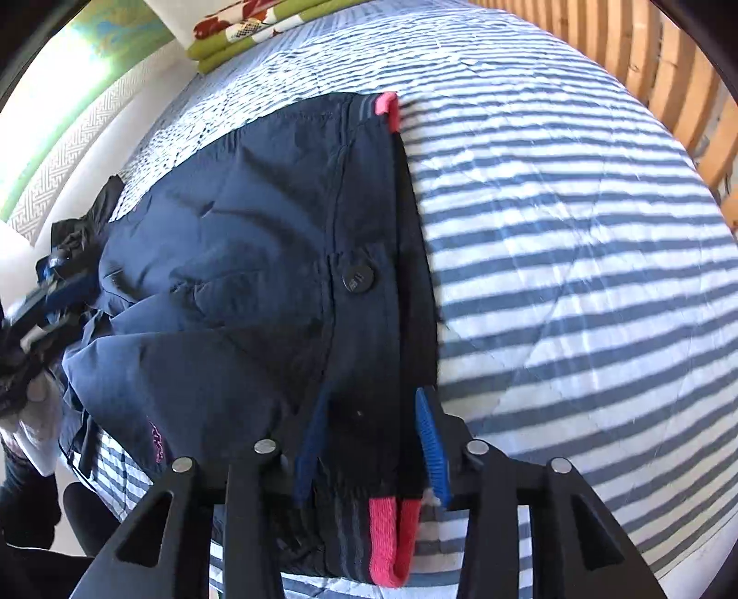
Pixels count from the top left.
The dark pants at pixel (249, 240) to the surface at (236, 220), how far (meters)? About 0.030 m apart.
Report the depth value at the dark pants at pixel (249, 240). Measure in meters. Roughly 0.195 m from the viewpoint.
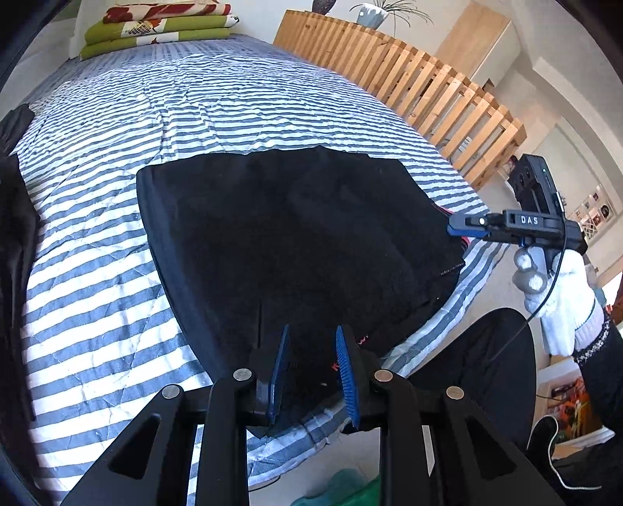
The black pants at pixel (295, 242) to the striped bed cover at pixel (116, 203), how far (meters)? About 0.168 m apart.
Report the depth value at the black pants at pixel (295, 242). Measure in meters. Roughly 0.189 m from the viewpoint.
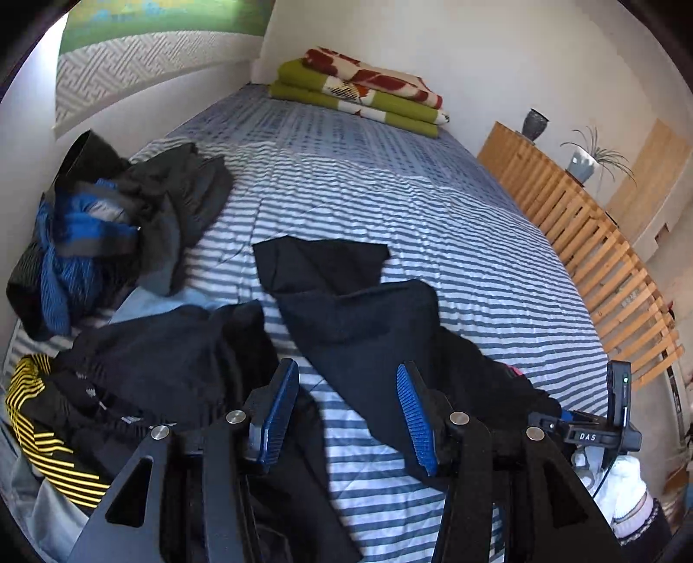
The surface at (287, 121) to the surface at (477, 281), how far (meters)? About 0.830 m apart.
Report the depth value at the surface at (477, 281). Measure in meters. Roughly 0.490 m from the viewpoint.
